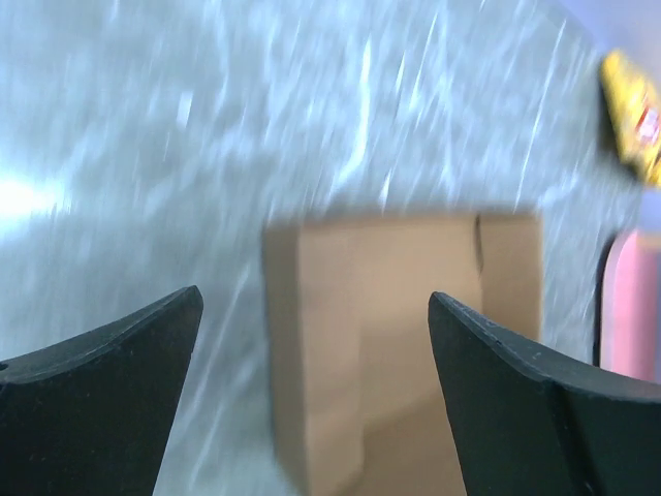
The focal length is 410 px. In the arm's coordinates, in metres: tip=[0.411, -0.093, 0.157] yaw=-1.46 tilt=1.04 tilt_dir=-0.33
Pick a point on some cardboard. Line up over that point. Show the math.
Cardboard: pixel (394, 429)
Spot straight below the gripper: (193, 277)
Error right in the picture: about 0.178 m
Error up in the picture: about -0.139 m
Picture right, in the arm's axes = (cos(yaw), sin(yaw)) = (cos(-1.46), sin(-1.46)) = (0.111, -0.994)
Picture up, in the arm's axes = (-sin(yaw), cos(yaw)) = (0.994, 0.111)
Move = error right * picture right + error up * picture up = 0.178 * (0.111, -0.994) + (-0.139) * (0.994, 0.111) = (-0.118, -0.192) m
Goal = tip + move = (0.411, -0.093) + (-0.118, -0.192) = (0.293, -0.285) m
Length of the move = sqrt((-0.118)^2 + (-0.192)^2) = 0.225 m
Lined up already (within 0.02 m)? 0.225 >= 0.02, so no
